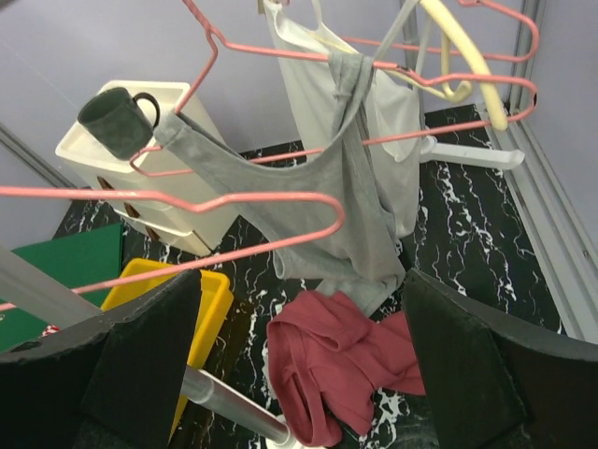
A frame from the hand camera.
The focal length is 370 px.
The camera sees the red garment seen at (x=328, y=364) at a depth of 50.0 cm.
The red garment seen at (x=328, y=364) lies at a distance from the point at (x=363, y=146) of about 31.4 cm.
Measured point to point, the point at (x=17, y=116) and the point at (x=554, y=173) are 119.0 cm apart.
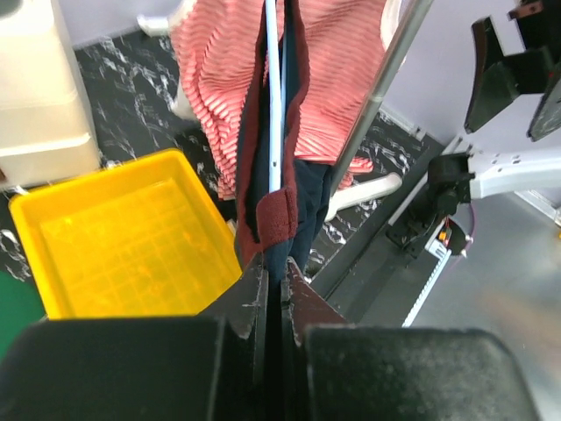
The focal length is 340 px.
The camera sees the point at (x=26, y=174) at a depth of 52.2 cm.
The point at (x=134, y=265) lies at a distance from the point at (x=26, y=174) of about 22.2 cm.
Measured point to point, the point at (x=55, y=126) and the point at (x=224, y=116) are 24.0 cm apart.
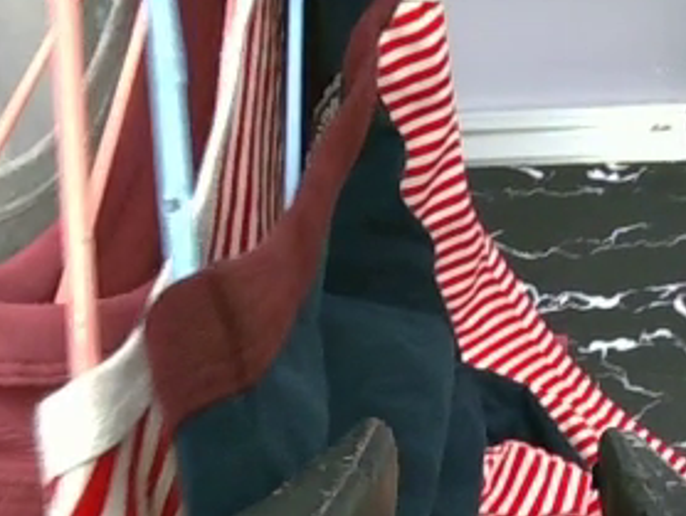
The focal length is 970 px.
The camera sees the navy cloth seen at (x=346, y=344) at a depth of 33.4 cm.
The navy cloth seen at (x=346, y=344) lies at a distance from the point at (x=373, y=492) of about 21.4 cm.
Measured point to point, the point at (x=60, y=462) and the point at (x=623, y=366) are 46.9 cm apart.
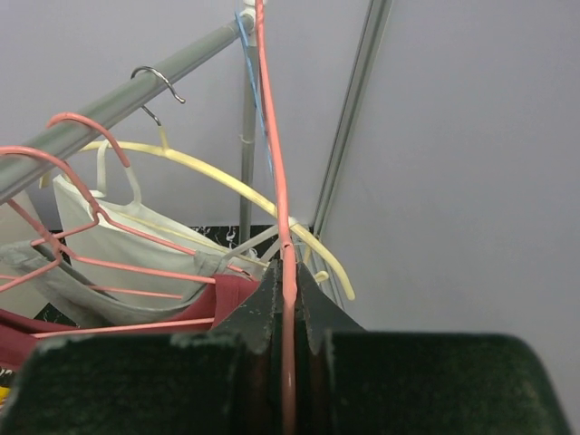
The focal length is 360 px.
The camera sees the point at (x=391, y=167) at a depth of 62.0 cm.
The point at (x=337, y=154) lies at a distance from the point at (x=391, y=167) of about 22.3 cm.
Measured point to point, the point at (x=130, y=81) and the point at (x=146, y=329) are 23.5 cm apart.
